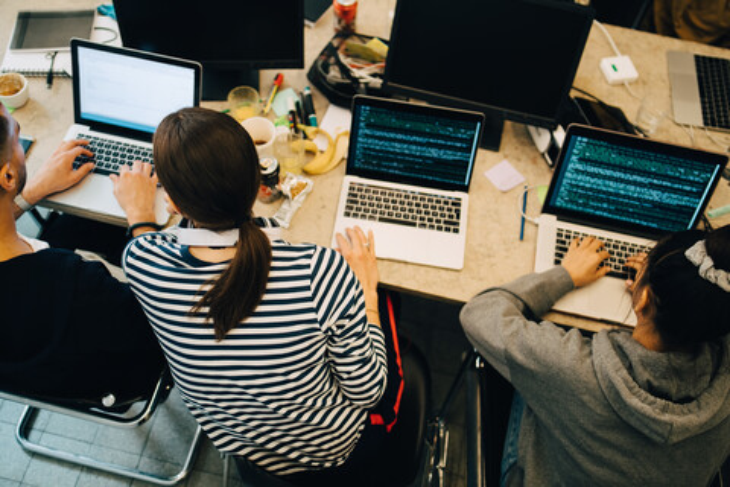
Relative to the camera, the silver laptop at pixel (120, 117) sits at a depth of 166 cm.
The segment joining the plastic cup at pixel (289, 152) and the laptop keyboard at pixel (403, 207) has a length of 31 cm.
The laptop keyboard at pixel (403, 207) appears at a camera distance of 162 cm.
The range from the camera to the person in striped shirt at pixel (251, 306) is 119 cm.
